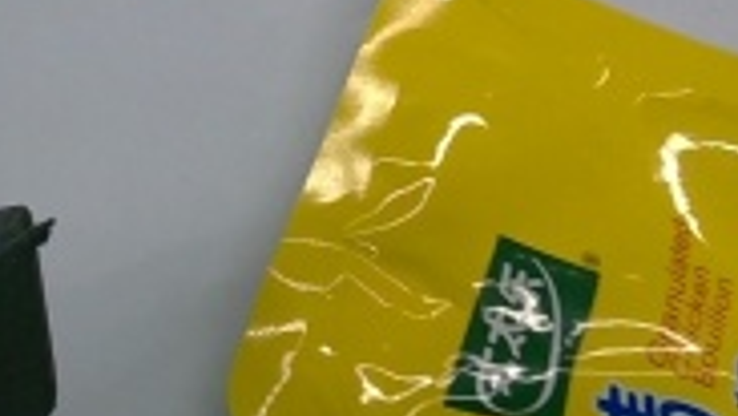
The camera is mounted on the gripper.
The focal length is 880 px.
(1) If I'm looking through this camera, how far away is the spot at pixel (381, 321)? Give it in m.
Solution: 0.146 m.
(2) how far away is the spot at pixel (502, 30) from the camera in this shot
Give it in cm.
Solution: 17.6 cm.
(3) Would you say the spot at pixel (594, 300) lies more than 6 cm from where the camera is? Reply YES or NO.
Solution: YES.
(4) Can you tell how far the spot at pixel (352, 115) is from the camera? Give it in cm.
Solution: 16.5 cm.
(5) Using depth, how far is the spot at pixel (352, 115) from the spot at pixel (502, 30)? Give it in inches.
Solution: 1.4 in.
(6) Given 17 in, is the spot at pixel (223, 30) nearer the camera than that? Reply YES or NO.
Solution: YES.
